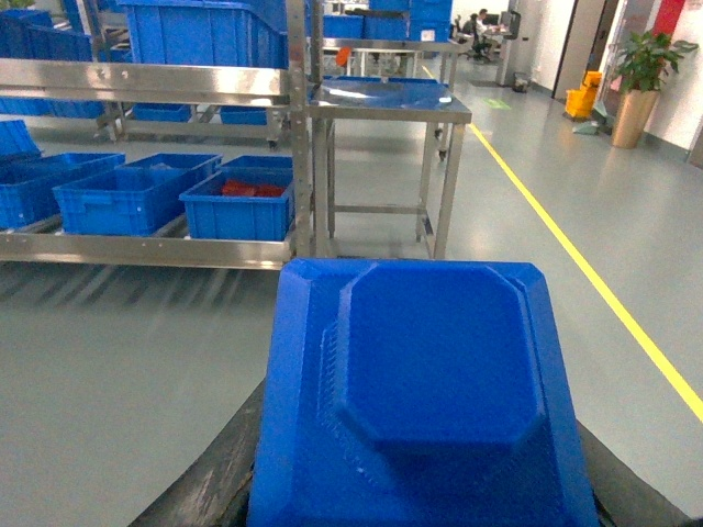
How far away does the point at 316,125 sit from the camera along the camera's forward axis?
4.959ft

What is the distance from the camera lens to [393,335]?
6.5 centimetres

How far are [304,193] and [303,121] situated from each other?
248 mm

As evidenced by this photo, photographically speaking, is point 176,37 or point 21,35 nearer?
point 176,37

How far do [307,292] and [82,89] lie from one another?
1.527 metres

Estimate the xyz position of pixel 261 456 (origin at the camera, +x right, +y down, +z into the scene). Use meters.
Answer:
(-0.014, 0.026, 0.063)

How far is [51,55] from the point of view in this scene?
174.8cm

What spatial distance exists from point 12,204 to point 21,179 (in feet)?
1.469

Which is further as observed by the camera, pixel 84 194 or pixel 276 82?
pixel 84 194

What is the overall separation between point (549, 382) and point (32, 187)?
6.540 ft

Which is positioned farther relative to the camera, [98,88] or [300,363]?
[98,88]

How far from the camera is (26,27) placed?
1.569 m

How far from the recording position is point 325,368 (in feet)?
0.218

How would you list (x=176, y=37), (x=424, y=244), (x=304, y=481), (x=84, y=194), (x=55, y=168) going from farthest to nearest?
(x=424, y=244), (x=55, y=168), (x=84, y=194), (x=176, y=37), (x=304, y=481)

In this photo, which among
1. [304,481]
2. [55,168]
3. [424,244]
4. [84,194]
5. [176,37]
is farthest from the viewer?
[424,244]

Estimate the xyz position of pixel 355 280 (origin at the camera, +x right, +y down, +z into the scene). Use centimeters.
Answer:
(-0.1, 0.1, 6.9)

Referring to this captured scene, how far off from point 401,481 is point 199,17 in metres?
1.409

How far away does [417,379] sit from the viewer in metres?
0.062

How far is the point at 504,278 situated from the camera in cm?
7.2

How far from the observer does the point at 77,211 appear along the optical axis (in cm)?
154.7

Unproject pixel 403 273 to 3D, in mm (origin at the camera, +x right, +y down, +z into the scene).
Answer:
(6, 0, 69)

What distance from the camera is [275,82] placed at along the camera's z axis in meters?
1.253

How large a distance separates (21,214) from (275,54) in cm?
107.3
